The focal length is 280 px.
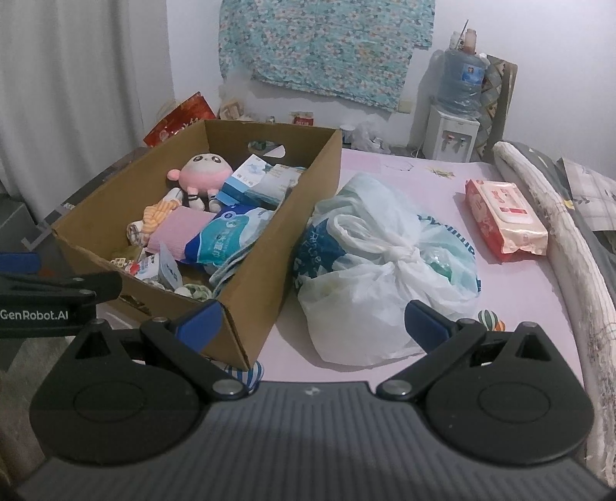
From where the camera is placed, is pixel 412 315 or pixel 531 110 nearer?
pixel 412 315

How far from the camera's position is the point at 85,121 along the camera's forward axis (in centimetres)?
101.0

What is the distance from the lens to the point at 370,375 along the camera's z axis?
258 millimetres

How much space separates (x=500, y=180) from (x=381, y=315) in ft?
1.815

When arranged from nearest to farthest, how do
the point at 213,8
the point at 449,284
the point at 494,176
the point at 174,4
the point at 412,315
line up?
the point at 412,315
the point at 449,284
the point at 494,176
the point at 174,4
the point at 213,8

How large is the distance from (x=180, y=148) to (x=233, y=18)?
1.613 meters

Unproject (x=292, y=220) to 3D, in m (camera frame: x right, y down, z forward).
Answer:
(-0.020, -0.014, 0.290)

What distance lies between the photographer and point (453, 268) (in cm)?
27.4

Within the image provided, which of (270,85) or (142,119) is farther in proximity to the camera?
(270,85)

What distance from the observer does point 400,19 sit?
132.3 cm

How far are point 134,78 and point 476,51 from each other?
1.963m

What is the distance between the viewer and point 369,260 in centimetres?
27.0

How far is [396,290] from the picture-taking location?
0.813ft

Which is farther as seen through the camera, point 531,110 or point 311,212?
point 531,110

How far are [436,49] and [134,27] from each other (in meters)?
1.742

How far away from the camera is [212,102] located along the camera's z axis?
1682 mm

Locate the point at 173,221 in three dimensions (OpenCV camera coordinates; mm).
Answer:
(-208, -19, 397)

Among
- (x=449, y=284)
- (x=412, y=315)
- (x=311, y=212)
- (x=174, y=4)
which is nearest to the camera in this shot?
(x=412, y=315)

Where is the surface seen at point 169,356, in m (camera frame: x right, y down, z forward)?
(-0.036, 0.031, 0.062)

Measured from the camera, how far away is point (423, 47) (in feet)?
4.624

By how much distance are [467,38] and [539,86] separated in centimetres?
63.4

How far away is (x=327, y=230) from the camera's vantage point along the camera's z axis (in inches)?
11.45

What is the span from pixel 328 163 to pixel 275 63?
1584 millimetres
